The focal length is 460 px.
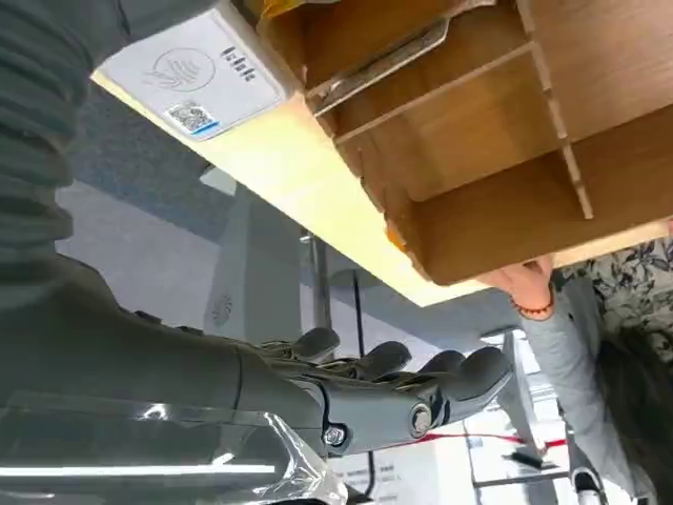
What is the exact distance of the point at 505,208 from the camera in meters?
0.26

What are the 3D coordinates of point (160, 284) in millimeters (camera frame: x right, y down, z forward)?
(-828, 152, 2228)

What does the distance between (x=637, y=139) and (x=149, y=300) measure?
2.43 meters

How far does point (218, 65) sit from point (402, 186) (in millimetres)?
127

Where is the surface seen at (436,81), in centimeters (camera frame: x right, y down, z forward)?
(4.5, -7.6, 19.9)

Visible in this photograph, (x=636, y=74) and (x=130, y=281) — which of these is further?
(x=130, y=281)

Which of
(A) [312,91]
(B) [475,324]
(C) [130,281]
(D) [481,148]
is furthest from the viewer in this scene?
(B) [475,324]

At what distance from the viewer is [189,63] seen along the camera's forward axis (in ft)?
0.83

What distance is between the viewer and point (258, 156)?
0.37m

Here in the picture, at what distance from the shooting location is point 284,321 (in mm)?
1266

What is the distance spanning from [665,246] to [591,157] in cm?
59.8

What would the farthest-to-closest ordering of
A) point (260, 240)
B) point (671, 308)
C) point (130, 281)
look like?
point (130, 281)
point (260, 240)
point (671, 308)

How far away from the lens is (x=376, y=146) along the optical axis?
0.27 meters

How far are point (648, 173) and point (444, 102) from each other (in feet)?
0.38

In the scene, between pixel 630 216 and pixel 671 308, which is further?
pixel 671 308

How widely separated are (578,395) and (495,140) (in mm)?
614

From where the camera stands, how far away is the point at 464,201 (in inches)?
11.04

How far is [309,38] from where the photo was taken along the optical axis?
0.22 m

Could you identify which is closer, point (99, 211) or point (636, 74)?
point (636, 74)

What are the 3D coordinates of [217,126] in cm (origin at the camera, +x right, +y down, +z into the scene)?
(-7.5, -8.0, 29.6)

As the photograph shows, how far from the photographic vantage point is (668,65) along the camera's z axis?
21.8 cm

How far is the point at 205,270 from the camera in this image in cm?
214.4

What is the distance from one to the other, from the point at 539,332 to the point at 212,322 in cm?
90.5
